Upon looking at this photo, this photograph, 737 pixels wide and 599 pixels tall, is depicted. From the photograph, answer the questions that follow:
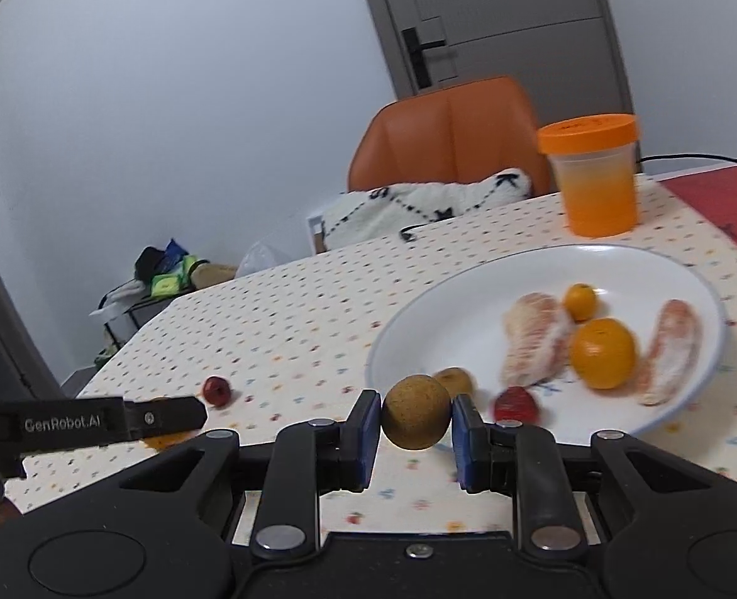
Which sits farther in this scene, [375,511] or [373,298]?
[373,298]

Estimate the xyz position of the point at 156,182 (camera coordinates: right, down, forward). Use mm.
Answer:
(-956, -511, 1904)

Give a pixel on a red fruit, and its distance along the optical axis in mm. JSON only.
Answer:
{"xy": [515, 404], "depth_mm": 220}

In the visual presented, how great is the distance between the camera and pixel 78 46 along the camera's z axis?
1651mm

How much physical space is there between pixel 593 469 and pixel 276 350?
1.191ft

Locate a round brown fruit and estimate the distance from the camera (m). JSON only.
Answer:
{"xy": [416, 409], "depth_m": 0.127}

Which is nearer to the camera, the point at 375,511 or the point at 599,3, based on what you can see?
the point at 375,511

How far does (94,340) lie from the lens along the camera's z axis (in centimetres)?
237.0

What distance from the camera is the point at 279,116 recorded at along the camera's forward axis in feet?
5.652

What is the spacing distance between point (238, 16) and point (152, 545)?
1951mm

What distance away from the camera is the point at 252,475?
0.298ft

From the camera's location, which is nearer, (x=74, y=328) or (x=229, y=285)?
(x=229, y=285)

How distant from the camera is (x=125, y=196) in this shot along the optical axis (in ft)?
6.408

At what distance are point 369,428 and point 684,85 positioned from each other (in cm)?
145.2

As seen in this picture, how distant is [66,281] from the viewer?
7.286ft

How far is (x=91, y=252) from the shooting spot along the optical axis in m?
2.110

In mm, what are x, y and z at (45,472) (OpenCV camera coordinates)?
(-316, 164, 352)

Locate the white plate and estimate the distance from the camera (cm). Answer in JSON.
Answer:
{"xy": [627, 258], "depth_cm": 28.2}

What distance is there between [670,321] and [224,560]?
0.229 metres

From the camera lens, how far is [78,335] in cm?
237.6
